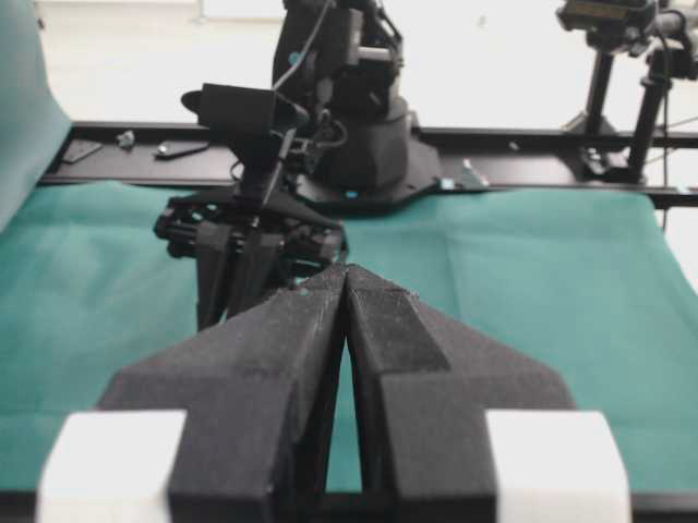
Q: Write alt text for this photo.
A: A dark gripper points over a green-covered table, with a black robot arm mounted at the far side.
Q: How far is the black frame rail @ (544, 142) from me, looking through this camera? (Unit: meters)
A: 0.799
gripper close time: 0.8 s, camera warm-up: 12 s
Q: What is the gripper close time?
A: 0.8 s
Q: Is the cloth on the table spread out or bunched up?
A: It is spread out over the table.
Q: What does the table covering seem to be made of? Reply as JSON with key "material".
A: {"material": "fabric"}
